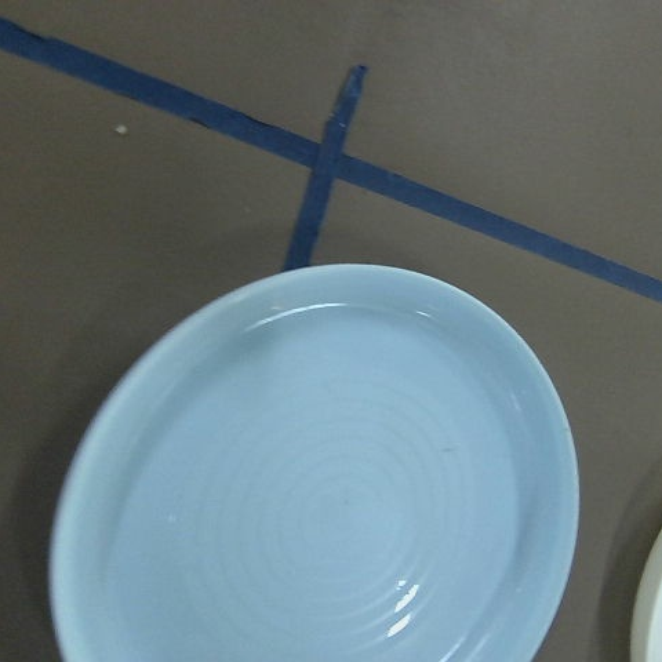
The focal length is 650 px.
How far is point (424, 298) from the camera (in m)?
0.23
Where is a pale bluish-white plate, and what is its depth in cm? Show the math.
Position in the image: (328, 475)
Edge pixels: (73, 463), (574, 463)
Apparent span = 574 - 73 = 501 px
Actual span ≈ 17.8 cm
Depth = focal length × actual span / apparent span = 650 × 17.8 / 501 = 23.1 cm
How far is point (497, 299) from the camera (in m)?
0.27
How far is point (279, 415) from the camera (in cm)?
22.3
